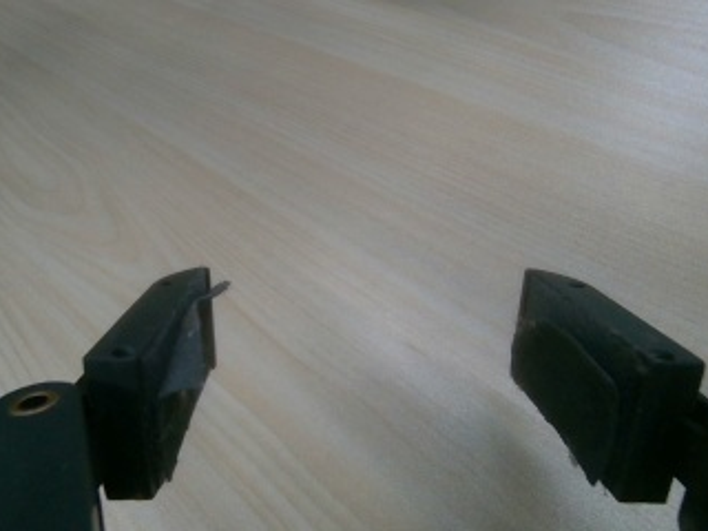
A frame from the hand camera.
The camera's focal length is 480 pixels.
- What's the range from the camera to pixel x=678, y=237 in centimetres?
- 14.5 cm.
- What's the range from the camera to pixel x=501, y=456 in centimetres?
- 12.0 cm.
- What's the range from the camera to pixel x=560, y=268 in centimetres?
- 14.5 cm.
